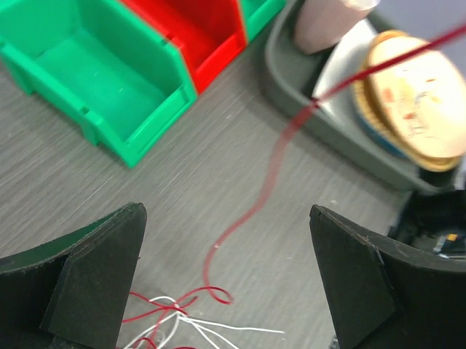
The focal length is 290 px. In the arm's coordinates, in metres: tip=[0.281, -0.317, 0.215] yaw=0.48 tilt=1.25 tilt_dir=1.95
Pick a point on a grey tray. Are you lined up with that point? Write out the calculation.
Grey tray: at (292, 70)
Spot straight below the gripper: (175, 248)
Error right in the picture ≈ 0.162 m
Error up in the picture ≈ 0.278 m
Picture right, in the arm's axes = (cos(yaw), sin(yaw)) = (cos(0.48), sin(0.48)) = (0.887, 0.462)
Picture up, in the arm's axes = (-sin(yaw), cos(yaw)) = (-0.462, 0.887)
Move = error right * picture right + error up * picture up = 0.162 * (0.887, 0.462) + 0.278 * (-0.462, 0.887) = (0.015, 0.321) m
New position = tip + move = (0.281, -0.317) + (0.015, 0.321) = (0.296, 0.004) m
Distance to move = sqrt(0.015^2 + 0.321^2) = 0.321 m
Lined up (within 0.02 m)? 0.321 >= 0.02, so no
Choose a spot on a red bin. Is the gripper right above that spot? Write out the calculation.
Red bin: at (204, 28)
Spot straight below the gripper: (175, 248)
Error right in the picture ≈ 0.016 m
Error up in the picture ≈ 0.304 m
Picture right, in the arm's axes = (cos(yaw), sin(yaw)) = (cos(0.48), sin(0.48)) = (0.887, 0.462)
Picture up, in the arm's axes = (-sin(yaw), cos(yaw)) = (-0.462, 0.887)
Move = error right * picture right + error up * picture up = 0.016 * (0.887, 0.462) + 0.304 * (-0.462, 0.887) = (-0.126, 0.277) m
New position = tip + move = (0.281, -0.317) + (-0.126, 0.277) = (0.155, -0.040) m
Distance to move = sqrt((-0.126)^2 + 0.277^2) = 0.304 m
Lined up (within 0.02 m)? 0.304 >= 0.02, so no
